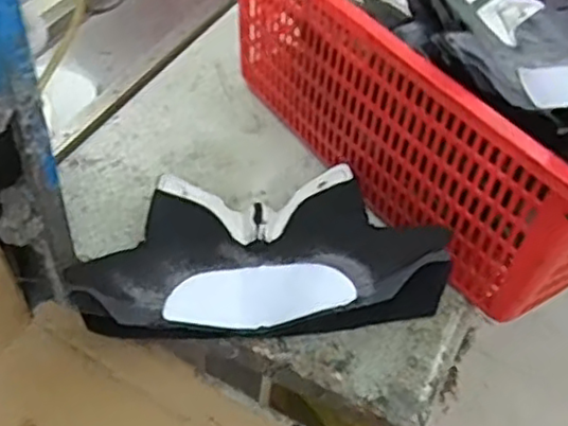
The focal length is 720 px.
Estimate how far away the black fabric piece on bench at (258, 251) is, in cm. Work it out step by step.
Endpoints: (63, 276), (451, 256)
Actual size ≈ 40.3 cm
Apparent size = √((451 - 63)² + (276 - 256)²) = 389 px
Distance = focal length · actual size / apparent size = 720 · 40.3 / 389 = 74.6 cm
